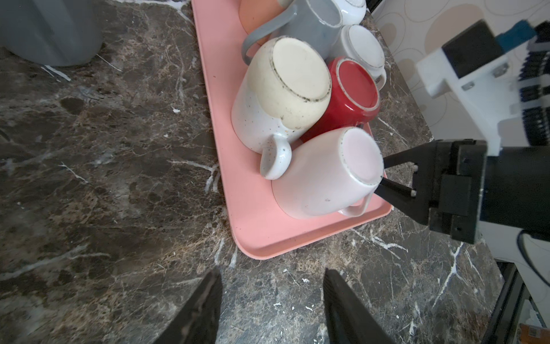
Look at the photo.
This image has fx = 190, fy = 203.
Reading the picture downward from its upper edge, which comes last, the red cup or the white mug located at (333, 175)?
[A] the white mug
[B] the red cup
=> [A] the white mug
If y increases upward from the bottom of the image, is the y of the grey mug located at (310, 20) minus the y of the red cup positive or negative?
[A] positive
[B] negative
=> [A] positive
Would packing the red cup away shrink the tally of items left of the gripper in the camera's view?
[A] no
[B] yes
=> [A] no
